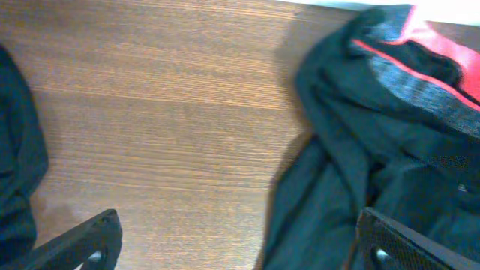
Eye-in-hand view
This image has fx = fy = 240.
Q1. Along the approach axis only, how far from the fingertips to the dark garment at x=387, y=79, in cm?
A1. 21.9 centimetres

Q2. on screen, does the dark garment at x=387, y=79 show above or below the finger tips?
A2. above

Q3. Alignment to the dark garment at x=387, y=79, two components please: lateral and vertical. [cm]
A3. 17.6 centimetres right, 0.6 centimetres up

